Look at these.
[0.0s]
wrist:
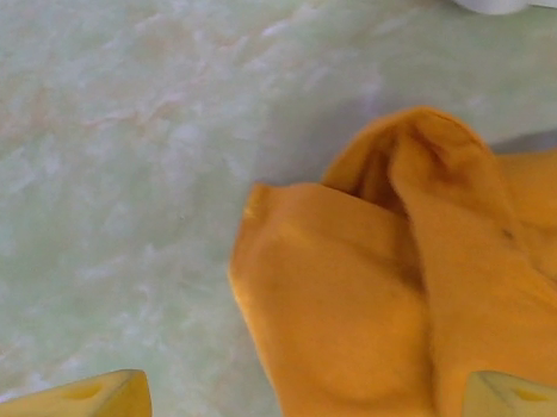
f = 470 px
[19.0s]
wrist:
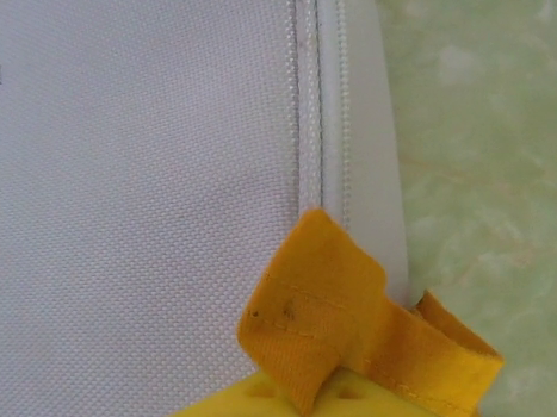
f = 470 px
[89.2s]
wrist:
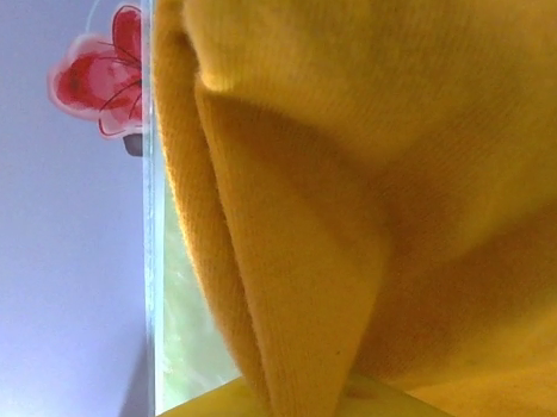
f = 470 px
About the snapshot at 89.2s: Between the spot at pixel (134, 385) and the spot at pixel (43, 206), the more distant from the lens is the spot at pixel (134, 385).
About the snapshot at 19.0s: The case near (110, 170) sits 0.141 meters from the camera.
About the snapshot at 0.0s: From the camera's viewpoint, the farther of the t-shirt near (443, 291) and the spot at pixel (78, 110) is the spot at pixel (78, 110).
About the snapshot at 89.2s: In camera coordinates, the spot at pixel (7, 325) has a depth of 0.251 meters.
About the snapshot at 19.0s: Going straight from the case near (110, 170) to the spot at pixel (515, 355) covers 0.177 meters.
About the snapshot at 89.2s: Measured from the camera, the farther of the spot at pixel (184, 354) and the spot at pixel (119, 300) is the spot at pixel (119, 300).
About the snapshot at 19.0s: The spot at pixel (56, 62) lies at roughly 0.159 meters from the camera.
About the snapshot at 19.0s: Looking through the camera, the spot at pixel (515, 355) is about 0.194 meters away.
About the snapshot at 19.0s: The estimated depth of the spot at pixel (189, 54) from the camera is 0.139 meters.
